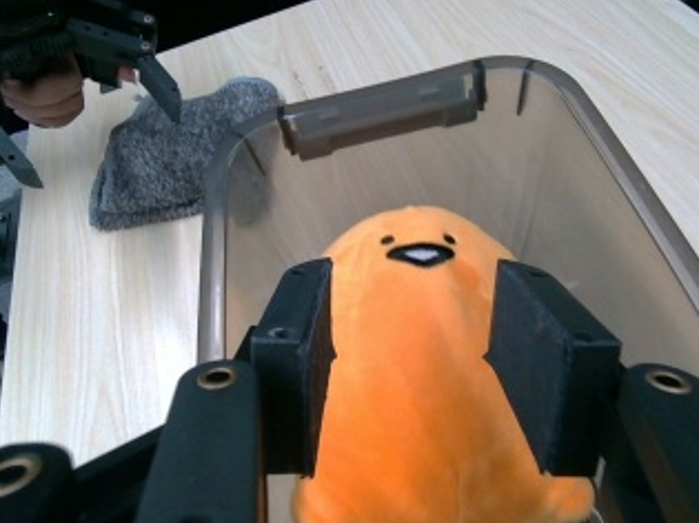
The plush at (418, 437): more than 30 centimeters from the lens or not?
nope

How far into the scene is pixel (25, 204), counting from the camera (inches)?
The camera is 16.5 inches from pixel (25, 204).

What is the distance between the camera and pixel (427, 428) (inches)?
6.4 inches or so.

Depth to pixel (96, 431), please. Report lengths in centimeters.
Somewhere near 29.7 centimeters.

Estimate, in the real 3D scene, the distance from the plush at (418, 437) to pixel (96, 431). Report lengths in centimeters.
Roughly 22.7 centimeters in a straight line.

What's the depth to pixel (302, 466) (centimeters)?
It's roughly 7.8 centimeters from the lens.

